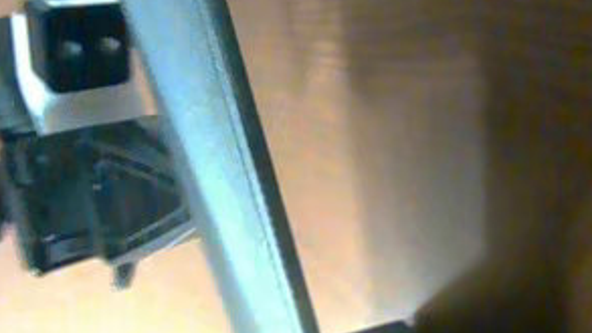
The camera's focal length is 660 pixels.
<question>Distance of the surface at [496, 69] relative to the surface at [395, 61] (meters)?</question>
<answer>It comes to 0.084 m.</answer>
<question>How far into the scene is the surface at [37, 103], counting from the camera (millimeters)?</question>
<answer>About 356 mm from the camera.</answer>
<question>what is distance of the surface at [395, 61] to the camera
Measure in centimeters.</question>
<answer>Looks like 29.1 cm.</answer>
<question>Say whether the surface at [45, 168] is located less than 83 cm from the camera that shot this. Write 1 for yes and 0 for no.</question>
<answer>1</answer>
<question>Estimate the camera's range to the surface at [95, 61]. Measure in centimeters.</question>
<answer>34.2 cm.</answer>
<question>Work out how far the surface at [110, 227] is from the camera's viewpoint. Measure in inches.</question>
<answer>13.1 in, roughly.</answer>
